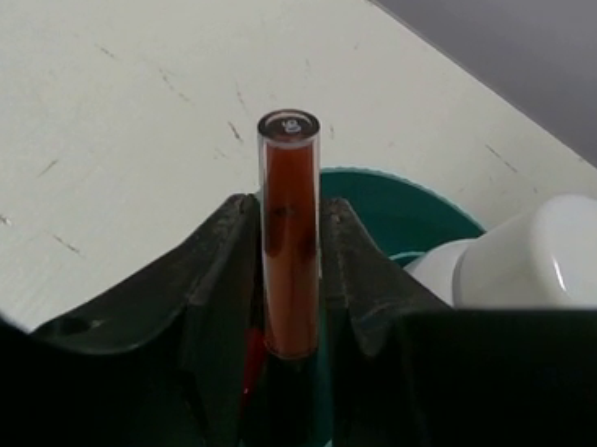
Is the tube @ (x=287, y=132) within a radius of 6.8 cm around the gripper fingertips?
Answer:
yes
